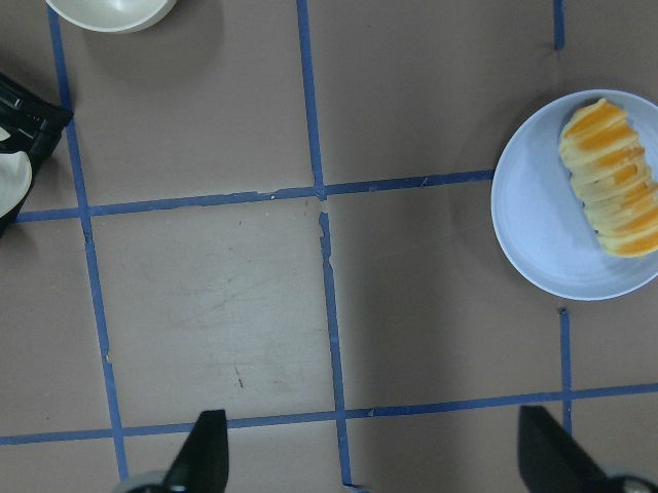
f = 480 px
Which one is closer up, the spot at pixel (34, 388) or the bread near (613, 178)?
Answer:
bread near (613, 178)
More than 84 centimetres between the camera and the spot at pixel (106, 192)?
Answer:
No
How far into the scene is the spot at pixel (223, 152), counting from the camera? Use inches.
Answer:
18.6
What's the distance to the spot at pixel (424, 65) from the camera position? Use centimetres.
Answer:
46.1
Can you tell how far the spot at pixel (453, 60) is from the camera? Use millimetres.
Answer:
461
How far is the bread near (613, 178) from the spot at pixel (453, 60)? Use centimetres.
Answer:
18.3
